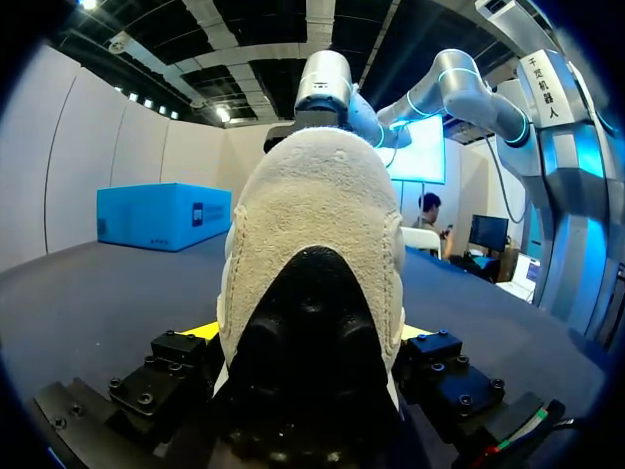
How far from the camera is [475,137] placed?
3.44 meters

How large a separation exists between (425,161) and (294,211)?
73.73 inches

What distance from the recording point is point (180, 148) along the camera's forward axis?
208.6cm

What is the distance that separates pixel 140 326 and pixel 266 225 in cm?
16.1

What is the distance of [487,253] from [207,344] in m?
2.82

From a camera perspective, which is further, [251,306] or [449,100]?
[449,100]

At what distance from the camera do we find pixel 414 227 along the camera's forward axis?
75.24 inches

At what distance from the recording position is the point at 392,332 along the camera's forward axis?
0.07m

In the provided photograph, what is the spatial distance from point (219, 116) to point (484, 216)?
6.40m

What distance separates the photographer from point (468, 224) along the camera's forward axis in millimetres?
2141

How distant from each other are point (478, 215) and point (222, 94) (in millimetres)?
6040

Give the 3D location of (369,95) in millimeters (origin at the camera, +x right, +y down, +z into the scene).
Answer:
(1470, -3571, 4433)

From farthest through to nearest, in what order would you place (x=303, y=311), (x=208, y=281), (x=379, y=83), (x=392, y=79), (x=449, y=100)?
(x=379, y=83), (x=392, y=79), (x=449, y=100), (x=208, y=281), (x=303, y=311)

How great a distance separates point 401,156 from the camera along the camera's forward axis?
169.1 cm

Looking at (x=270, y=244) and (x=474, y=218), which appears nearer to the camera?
(x=270, y=244)

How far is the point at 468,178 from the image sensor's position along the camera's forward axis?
2.07 metres

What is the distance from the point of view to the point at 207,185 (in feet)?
8.17

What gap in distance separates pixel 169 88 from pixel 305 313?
613.1cm

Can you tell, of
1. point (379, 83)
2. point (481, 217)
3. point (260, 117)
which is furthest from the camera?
point (260, 117)

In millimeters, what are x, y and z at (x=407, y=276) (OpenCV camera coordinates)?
(171, 74, 348)

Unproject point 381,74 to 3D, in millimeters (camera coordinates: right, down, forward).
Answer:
(1662, -3840, 3789)

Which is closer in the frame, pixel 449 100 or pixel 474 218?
pixel 449 100

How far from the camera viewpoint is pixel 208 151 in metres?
2.39
